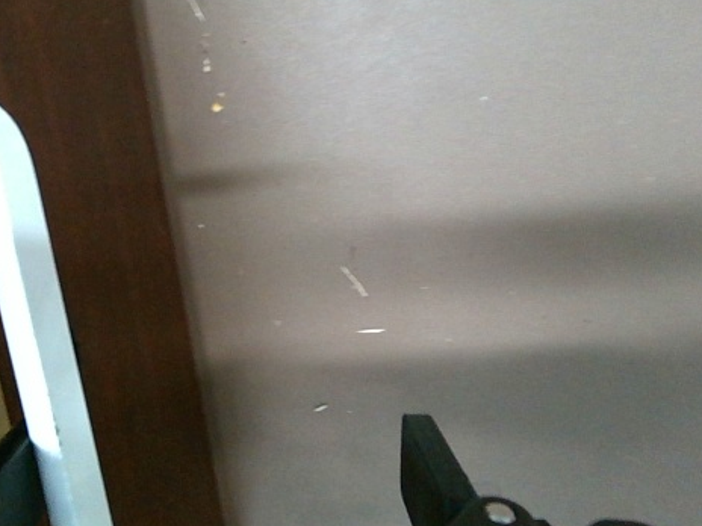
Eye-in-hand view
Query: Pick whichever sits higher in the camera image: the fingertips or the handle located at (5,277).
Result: The handle located at (5,277)
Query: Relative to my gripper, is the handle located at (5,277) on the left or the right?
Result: Left
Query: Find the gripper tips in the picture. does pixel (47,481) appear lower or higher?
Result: Lower
